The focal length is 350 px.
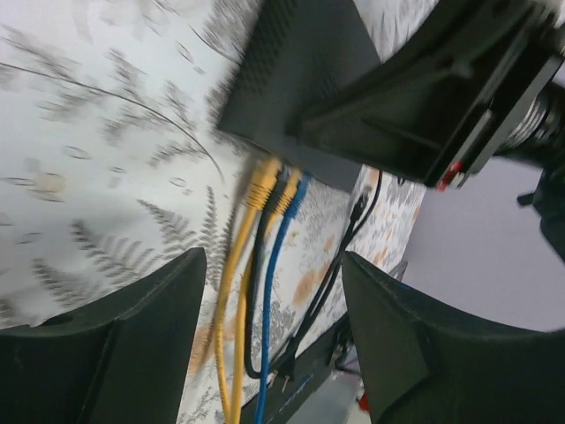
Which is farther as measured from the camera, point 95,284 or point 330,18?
point 330,18

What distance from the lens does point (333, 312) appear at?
482 mm

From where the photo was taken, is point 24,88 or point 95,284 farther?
point 95,284

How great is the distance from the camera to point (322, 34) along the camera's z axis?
0.606ft

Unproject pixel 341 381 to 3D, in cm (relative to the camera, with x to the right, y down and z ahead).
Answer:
(12.3, 31.0, 64.3)

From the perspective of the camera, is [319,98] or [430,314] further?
[319,98]

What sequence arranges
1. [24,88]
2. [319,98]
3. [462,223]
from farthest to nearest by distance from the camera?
[462,223], [319,98], [24,88]

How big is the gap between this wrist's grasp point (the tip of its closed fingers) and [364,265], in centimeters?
4.4

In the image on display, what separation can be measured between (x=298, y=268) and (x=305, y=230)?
1.68 inches

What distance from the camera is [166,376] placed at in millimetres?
97

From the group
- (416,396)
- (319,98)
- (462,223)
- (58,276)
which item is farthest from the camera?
(462,223)

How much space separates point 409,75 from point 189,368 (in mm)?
227

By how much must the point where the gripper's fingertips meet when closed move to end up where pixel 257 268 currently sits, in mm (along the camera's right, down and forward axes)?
(-11, 20, 95)

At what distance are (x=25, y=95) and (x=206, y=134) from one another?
81 millimetres

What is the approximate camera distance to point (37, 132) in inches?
4.49

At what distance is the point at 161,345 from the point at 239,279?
158 millimetres

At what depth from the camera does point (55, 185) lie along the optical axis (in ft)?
0.409

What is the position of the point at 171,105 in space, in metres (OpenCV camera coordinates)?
(-0.046, -0.049, 0.153)

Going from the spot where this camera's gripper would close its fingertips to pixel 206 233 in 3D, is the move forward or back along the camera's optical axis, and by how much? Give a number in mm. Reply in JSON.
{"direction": "forward", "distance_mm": 53}

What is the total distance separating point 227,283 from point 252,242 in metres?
0.034

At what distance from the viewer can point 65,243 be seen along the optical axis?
5.32 inches

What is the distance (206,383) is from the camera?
0.865ft

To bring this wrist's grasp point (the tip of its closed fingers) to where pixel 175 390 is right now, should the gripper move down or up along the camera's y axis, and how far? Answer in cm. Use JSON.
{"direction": "down", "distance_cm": 3.6}

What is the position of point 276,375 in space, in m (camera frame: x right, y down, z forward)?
(0.001, 0.176, 0.379)

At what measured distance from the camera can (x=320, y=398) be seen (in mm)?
582

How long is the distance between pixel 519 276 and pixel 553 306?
7.7cm

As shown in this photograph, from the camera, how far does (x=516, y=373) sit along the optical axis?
4.5 centimetres
